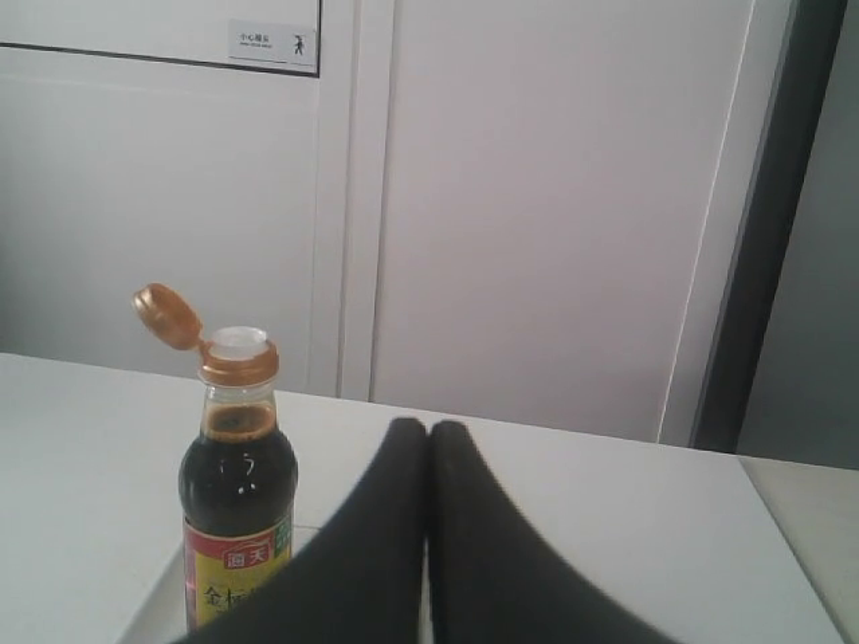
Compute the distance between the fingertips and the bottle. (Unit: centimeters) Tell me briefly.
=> roughly 27.5 cm
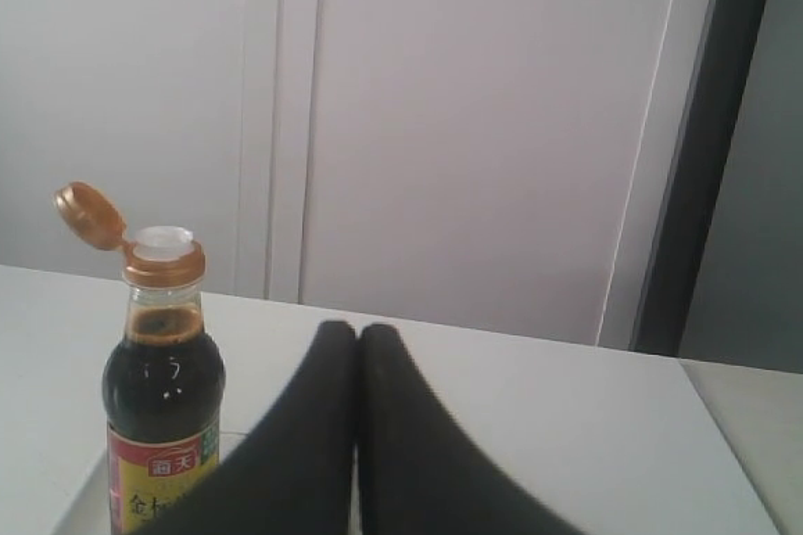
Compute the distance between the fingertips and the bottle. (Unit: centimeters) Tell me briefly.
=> roughly 27.4 cm
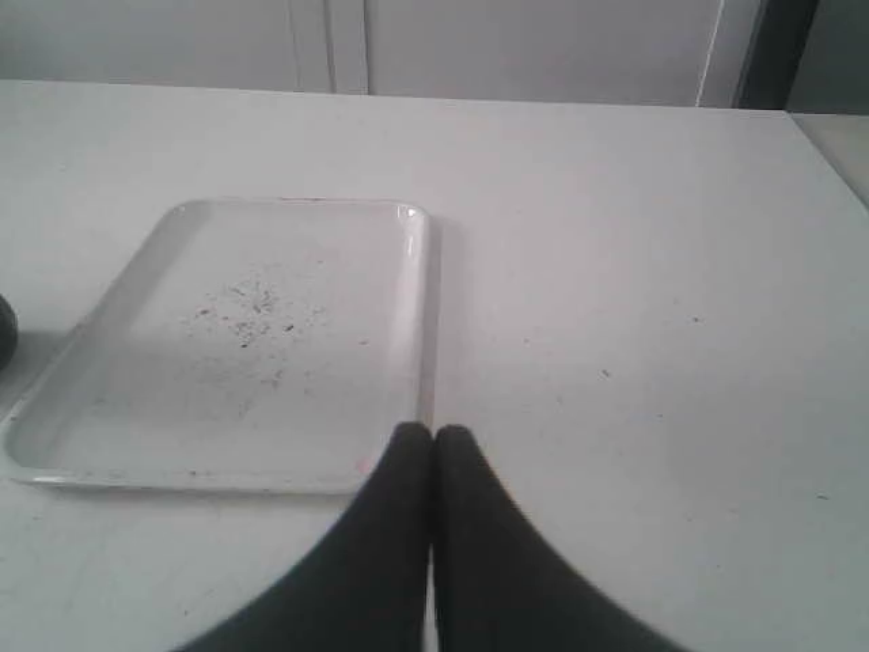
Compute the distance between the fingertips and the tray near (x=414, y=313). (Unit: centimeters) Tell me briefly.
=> roughly 28.6 cm
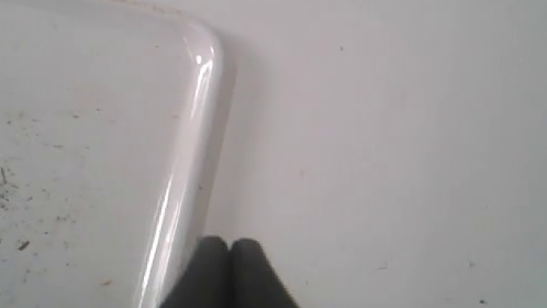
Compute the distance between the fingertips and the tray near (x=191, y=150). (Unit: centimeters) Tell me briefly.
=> roughly 17.6 cm
